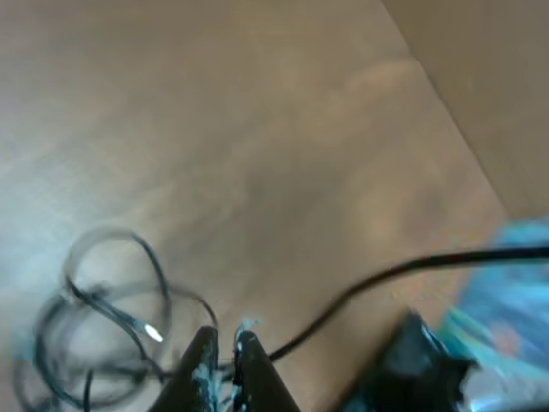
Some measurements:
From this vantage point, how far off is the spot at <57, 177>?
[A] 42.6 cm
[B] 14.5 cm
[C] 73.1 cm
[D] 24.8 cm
A
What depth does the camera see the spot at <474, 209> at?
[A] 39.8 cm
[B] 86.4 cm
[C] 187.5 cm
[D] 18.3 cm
B
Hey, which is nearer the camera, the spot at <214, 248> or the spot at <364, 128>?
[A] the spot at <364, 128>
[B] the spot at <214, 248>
B
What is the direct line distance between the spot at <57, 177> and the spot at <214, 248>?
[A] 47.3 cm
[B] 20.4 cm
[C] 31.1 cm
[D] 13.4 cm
B
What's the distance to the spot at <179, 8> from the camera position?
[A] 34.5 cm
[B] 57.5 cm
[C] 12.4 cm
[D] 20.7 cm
B
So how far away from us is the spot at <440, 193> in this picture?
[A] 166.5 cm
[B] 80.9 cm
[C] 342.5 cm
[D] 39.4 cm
B
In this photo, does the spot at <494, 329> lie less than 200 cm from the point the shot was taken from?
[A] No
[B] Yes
B
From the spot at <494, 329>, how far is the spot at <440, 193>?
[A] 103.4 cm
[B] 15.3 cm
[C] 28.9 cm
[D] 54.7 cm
D
